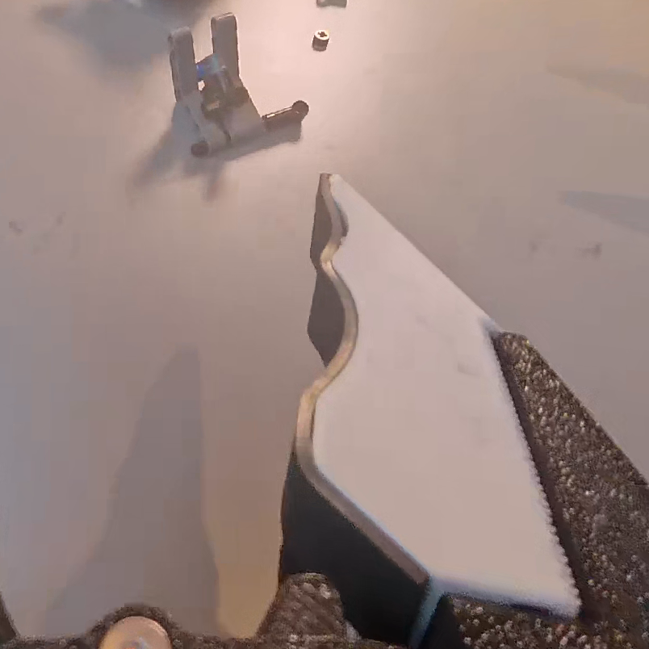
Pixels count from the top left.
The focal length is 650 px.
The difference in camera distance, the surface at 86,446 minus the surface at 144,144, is -62mm.
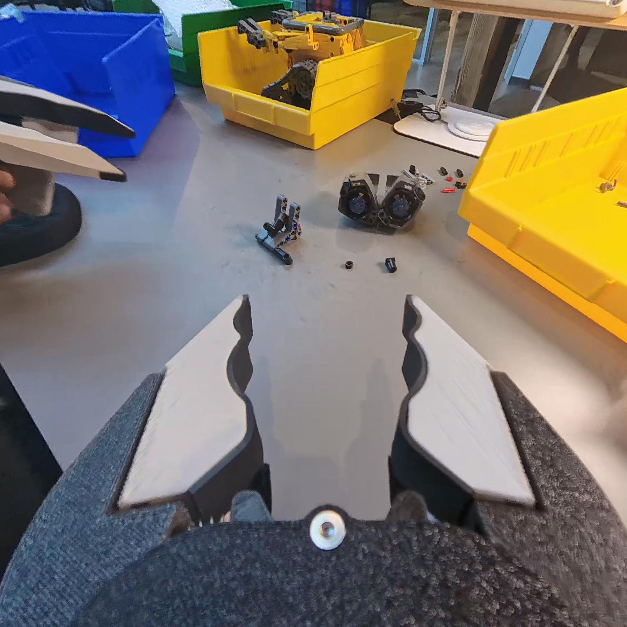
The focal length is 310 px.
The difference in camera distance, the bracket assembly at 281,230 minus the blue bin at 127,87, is -100mm.
